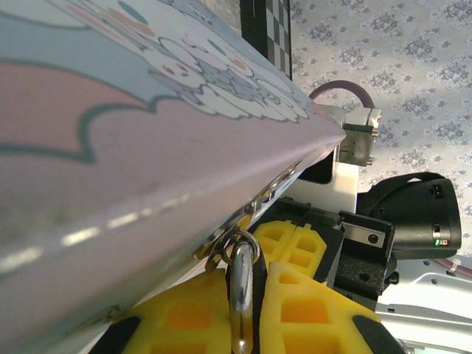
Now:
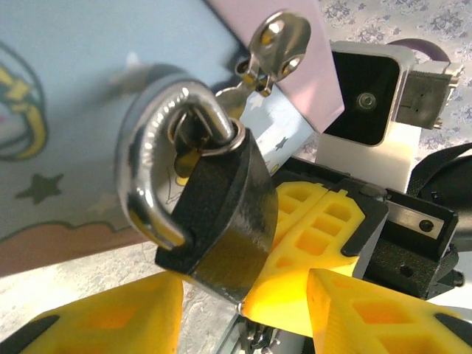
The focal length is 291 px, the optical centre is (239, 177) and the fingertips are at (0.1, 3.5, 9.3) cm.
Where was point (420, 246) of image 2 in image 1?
[371, 255]
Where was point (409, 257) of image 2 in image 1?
[364, 265]
